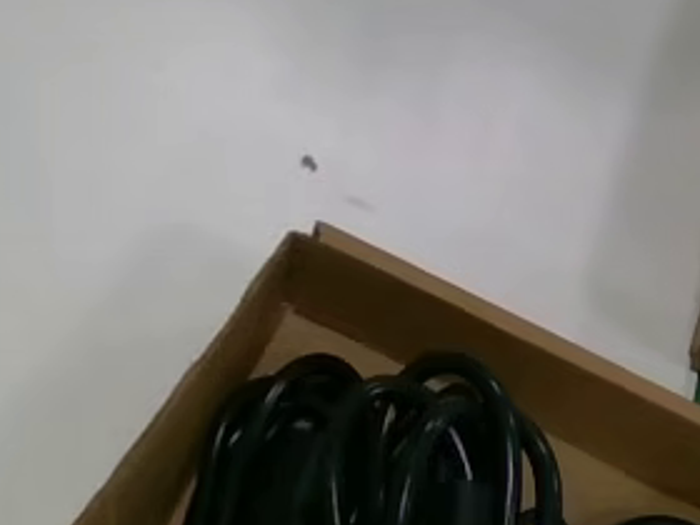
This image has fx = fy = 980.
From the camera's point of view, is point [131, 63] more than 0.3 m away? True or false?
True
